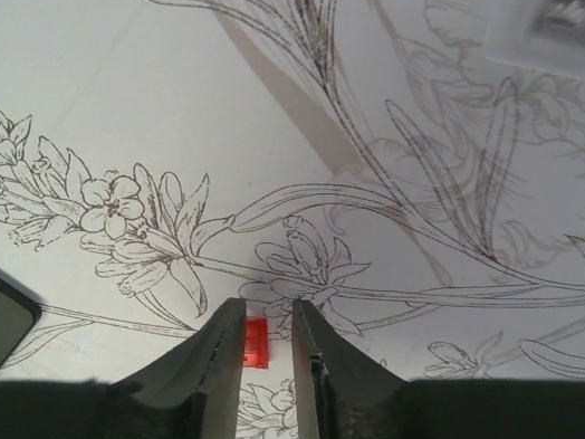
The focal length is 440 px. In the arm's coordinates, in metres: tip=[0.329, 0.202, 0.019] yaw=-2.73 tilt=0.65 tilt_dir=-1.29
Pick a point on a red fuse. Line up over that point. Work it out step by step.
Red fuse: pixel (257, 344)
Where the gripper would land: (256, 298)
Gap right in the image: about -0.001 m
Gap up in the image: about -0.016 m
Image right, in the arm's axes = (cos(yaw), sin(yaw)) = (cos(-2.73), sin(-2.73)) = (-0.916, -0.400)
Image up, in the arm's axes = (-sin(yaw), cos(yaw)) = (0.400, -0.916)
Move = gap right * image right + gap up * image up = -0.001 * (-0.916, -0.400) + (-0.016) * (0.400, -0.916) = (-0.005, 0.015) m
Target = tip + move = (0.329, 0.202) + (-0.005, 0.015) = (0.324, 0.217) m
Length of the move = sqrt((-0.005)^2 + 0.015^2) = 0.016 m
Lined up already (within 0.02 m)? 0.016 < 0.02, so yes
